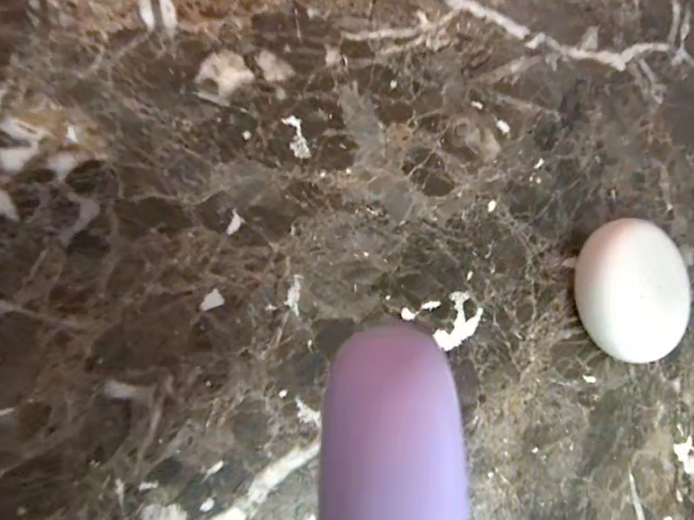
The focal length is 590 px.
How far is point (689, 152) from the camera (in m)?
0.267
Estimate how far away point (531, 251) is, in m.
0.211
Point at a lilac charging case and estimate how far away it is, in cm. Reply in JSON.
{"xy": [396, 480], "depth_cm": 7.6}
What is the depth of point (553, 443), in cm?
20.4
